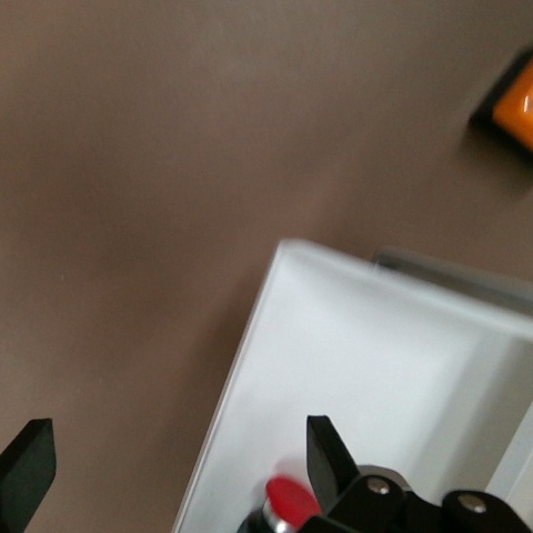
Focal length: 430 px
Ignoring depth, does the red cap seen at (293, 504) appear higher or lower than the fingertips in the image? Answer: Lower
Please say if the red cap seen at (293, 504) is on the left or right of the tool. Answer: Right
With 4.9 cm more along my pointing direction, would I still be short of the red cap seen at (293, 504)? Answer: Yes
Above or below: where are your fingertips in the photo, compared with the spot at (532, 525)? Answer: Above
